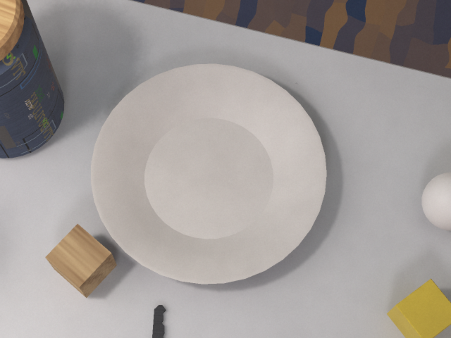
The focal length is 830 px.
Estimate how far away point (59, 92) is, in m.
0.580
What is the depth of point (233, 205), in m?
0.575
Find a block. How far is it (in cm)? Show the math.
Location: (82, 260)
Opposite edges: (65, 278), (98, 242)
Size in pixels = sqrt((98 - 65)**2 + (278 - 242)**2) = 49 px
Physical size ~ 3.1 cm
Distance = focal length * physical size / size in pixels = 830 * 3.1 / 49 = 52.5 cm
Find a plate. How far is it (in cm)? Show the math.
Location: (208, 173)
Opposite edges: (128, 254), (288, 93)
Size in pixels = sqrt((288 - 128)**2 + (254 - 93)**2) = 227 px
Physical size ~ 16.0 cm
Distance = focal length * physical size / size in pixels = 830 * 16.0 / 227 = 58.5 cm
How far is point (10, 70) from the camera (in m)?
0.485
